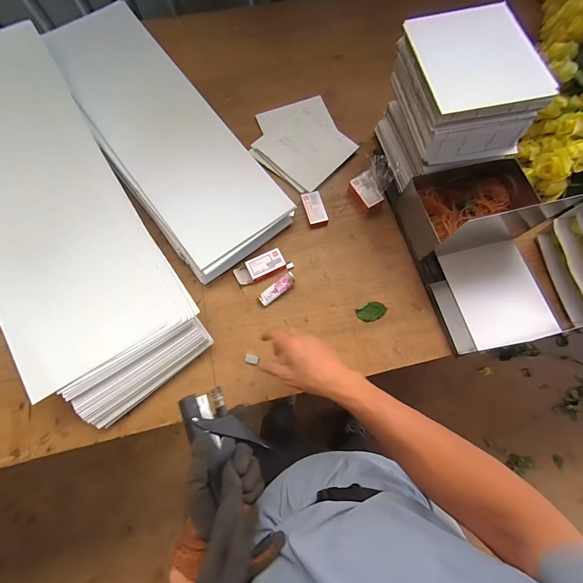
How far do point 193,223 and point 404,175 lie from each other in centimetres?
42.0

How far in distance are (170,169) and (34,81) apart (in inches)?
11.94

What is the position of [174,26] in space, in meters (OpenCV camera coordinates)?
(-0.281, -0.636, 0.679)

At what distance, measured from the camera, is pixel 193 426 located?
36.2cm

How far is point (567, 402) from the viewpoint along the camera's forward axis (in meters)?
1.352

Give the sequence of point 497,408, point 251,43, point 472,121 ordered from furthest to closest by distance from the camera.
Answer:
point 497,408, point 251,43, point 472,121

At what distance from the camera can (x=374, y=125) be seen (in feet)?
2.062

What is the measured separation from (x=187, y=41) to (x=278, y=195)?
1.541 ft

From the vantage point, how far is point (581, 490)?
4.264 ft

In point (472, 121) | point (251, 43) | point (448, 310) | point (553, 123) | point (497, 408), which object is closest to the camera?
point (472, 121)

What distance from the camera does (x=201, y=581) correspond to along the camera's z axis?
27.6 centimetres

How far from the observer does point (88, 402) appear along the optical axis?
453mm

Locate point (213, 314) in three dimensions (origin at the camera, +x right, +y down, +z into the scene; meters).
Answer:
(-0.142, 0.040, 0.531)

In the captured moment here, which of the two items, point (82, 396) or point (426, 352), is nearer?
point (82, 396)

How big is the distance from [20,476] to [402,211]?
1748 mm

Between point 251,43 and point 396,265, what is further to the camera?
point 251,43

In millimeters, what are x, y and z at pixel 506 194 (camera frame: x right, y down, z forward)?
(407, -186, 550)

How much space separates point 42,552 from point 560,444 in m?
2.292

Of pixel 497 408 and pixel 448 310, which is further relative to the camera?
pixel 497 408

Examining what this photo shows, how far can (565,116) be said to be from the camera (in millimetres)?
556

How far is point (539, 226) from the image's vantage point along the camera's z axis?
1.858 feet

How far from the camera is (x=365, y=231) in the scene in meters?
0.580

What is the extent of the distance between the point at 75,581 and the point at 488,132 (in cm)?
206.1
